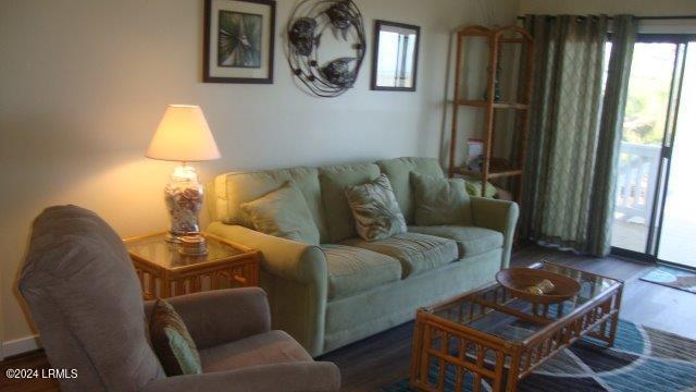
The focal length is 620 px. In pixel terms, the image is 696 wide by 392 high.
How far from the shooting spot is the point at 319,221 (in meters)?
3.75

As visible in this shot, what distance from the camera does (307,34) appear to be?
3877 millimetres

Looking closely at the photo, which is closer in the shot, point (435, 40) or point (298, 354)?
point (298, 354)

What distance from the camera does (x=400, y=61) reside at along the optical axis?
4629mm

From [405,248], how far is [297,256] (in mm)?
895

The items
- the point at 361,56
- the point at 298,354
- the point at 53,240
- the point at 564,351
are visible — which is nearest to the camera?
the point at 53,240

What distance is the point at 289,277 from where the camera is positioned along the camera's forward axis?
2.92 meters

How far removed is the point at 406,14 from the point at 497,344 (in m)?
2.86

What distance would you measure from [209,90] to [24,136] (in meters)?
1.01

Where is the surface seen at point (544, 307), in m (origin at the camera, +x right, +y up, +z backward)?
(0.98, -0.55, -3.07)

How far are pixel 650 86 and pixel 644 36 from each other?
41cm

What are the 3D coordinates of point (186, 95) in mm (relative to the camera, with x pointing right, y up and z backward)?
(-882, 550, -3375)

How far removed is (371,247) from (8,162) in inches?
75.5

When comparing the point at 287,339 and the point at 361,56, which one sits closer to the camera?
the point at 287,339

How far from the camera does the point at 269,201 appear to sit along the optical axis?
10.9 feet

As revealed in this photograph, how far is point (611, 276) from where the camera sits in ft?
15.8

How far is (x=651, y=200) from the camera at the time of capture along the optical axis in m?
5.24

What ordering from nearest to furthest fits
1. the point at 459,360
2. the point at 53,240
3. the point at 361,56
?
the point at 53,240 → the point at 459,360 → the point at 361,56

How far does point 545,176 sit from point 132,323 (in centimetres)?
463

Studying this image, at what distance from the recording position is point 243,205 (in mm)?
3342

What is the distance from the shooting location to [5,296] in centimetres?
292

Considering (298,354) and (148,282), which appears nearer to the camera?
(298,354)

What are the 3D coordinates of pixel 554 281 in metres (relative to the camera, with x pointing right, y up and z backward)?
(1.09, -0.45, -3.27)
